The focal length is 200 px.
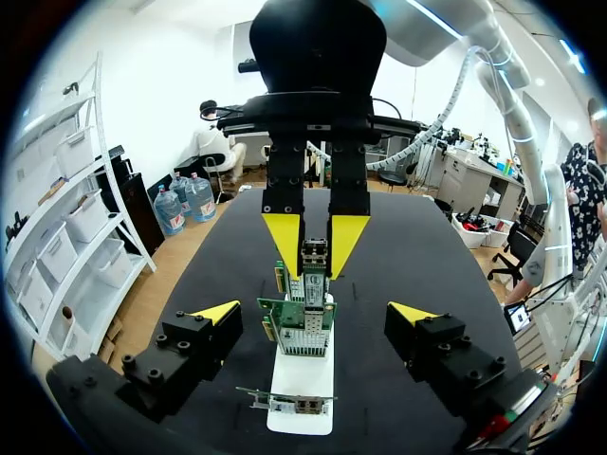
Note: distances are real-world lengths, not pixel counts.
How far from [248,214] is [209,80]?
3.10 m

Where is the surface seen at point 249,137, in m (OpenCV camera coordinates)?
(-0.970, -1.449, 2.729)

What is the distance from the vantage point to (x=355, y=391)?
0.648 ft

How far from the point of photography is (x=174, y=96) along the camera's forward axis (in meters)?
1.59

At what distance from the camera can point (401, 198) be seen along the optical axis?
24.50 inches

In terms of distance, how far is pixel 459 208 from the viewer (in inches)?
62.91

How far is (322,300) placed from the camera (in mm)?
138

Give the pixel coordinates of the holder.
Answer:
[301, 418]

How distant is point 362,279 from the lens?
359 millimetres

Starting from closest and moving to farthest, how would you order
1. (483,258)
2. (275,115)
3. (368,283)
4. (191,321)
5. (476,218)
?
1. (191,321)
2. (275,115)
3. (368,283)
4. (483,258)
5. (476,218)

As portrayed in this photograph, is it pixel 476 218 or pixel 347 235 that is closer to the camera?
pixel 347 235

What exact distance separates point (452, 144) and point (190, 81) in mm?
3351

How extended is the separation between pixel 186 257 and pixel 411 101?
134.08 inches

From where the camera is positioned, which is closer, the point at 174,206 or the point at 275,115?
the point at 275,115

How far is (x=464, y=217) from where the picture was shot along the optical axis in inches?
59.67

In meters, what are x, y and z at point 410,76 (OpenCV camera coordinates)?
(1.432, -2.292, 2.003)

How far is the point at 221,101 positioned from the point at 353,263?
3367 mm

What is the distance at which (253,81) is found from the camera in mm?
2273
